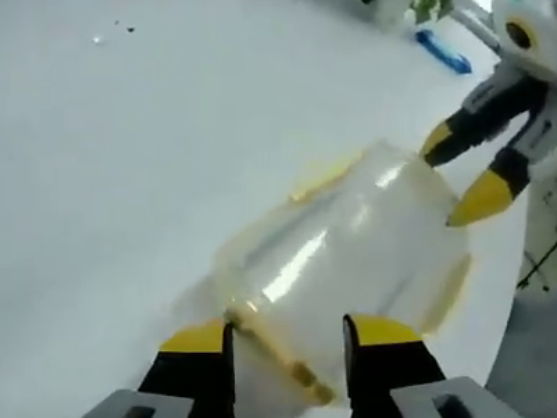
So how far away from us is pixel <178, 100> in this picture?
0.267 m
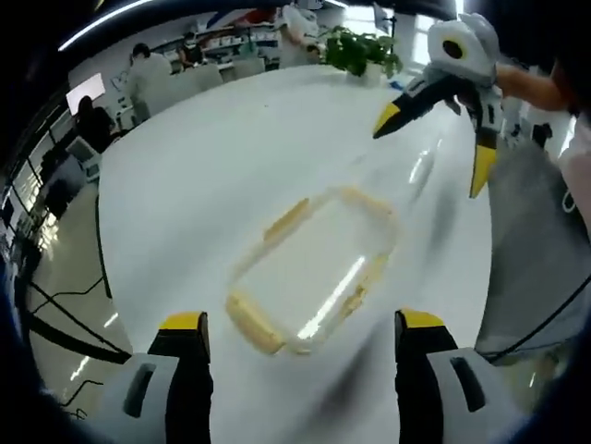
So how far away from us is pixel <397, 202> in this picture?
0.245 m
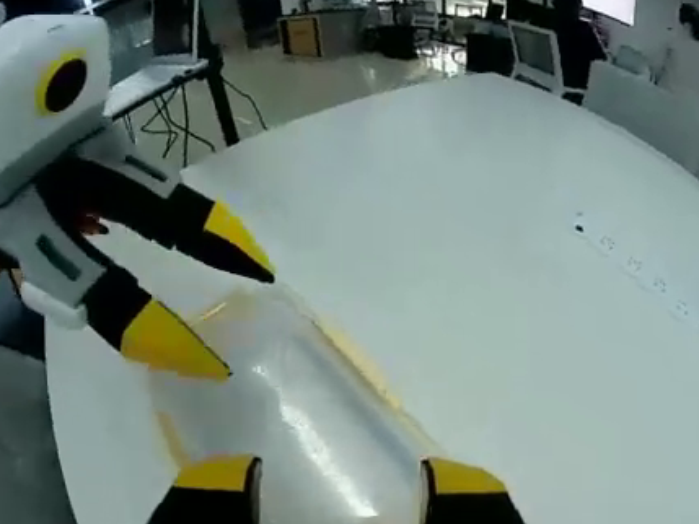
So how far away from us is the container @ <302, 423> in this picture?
0.219 m
